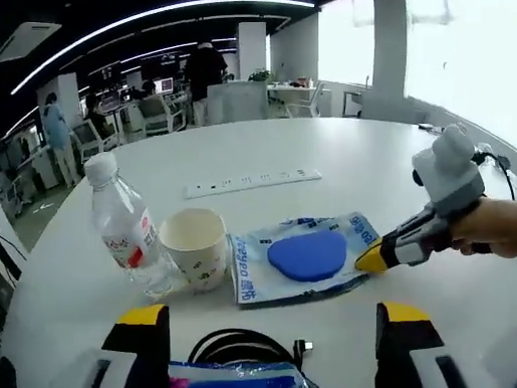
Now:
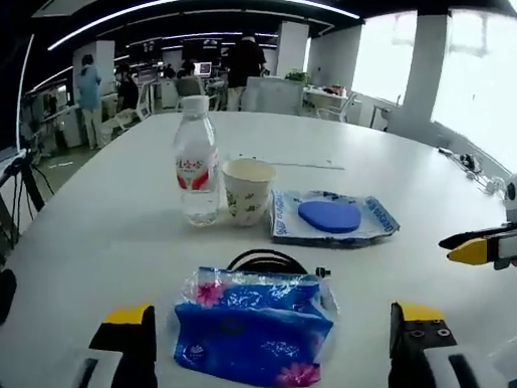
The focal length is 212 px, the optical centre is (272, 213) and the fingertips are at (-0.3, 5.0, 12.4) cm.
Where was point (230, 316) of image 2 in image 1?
out of view
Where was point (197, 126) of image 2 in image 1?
[111, 193]
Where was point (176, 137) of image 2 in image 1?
[95, 209]
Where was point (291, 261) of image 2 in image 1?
[262, 339]
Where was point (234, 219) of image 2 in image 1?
[191, 286]
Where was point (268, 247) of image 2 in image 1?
[233, 323]
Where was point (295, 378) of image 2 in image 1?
out of view
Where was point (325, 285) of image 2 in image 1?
[300, 376]
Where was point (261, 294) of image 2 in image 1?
out of view
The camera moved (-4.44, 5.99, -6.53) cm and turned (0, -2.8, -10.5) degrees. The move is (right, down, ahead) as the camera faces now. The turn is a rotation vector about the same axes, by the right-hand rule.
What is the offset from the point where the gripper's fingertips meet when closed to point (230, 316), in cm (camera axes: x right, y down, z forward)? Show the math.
Match in image 1: out of view, so can't triangulate
Depth ≈ 16.0 cm
Right of the camera ≈ -3.5 cm
Down from the camera ≈ 8.5 cm
From the fingertips = (right, down, depth) − fingertips = (-3.5, 8.5, 16.0) − (-0.3, 5.0, 12.4) = (-3.2, 3.5, 3.6) cm
Is that point where the fingertips would close? no
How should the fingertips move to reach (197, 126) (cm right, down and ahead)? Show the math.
Match in image 1: (111, 193)
Lens distortion: too large to triangulate
Depth ≈ 22.0 cm
Right of the camera ≈ -8.8 cm
Down from the camera ≈ -10.2 cm
From the fingertips = (right, down, depth) − fingertips = (-8.8, -10.2, 22.0) − (-0.3, 5.0, 12.4) = (-8.5, -15.2, 9.6) cm
Is that point where the fingertips would close? no
